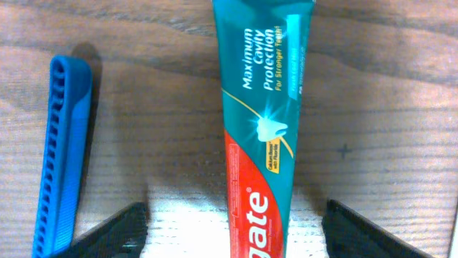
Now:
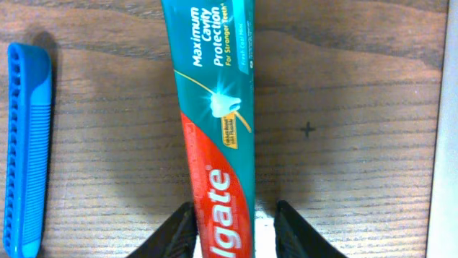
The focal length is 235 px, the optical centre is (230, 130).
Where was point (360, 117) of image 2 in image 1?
[396, 141]
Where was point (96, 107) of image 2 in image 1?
[133, 121]
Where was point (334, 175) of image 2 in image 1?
[365, 195]
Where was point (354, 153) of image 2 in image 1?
[387, 175]
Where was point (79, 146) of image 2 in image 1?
[114, 160]
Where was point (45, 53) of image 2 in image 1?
[87, 66]
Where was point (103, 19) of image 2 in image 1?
[147, 32]
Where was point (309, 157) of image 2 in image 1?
[343, 178]
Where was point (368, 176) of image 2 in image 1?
[397, 197]
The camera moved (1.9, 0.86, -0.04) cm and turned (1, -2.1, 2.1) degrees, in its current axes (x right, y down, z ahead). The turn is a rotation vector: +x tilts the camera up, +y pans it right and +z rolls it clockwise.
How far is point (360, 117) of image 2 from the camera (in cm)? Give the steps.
Match in image 1: (396, 141)
Lens distortion: small
Corrected for the turn = (396, 141) rotated by (-1, 2.1, -2.1) degrees = (410, 139)
Parallax in x = 410 - 360 = 50 px
Pixels from centre = 410 - 230 = 180 px
Depth = (focal length * move right - pixels from centre * move ahead) / parallax = (235 * 1.9 - 180 * (-0.04)) / 50 = (446.5 - (-7.2)) / 50 = 453.7 / 50 = 9.1 cm
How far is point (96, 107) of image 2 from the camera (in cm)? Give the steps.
Match in image 1: (133, 121)
Lens distortion: small
Corrected for the turn = (133, 121) rotated by (-1, 2.1, -2.1) degrees = (143, 129)
Parallax in x = 143 - 96 = 47 px
Pixels from centre = 143 - 230 = -87 px
Depth = (focal length * move right - pixels from centre * move ahead) / parallax = (235 * 1.9 - (-87) * (-0.04)) / 47 = (446.5 - 3.48) / 47 = 443.02 / 47 = 9.4 cm
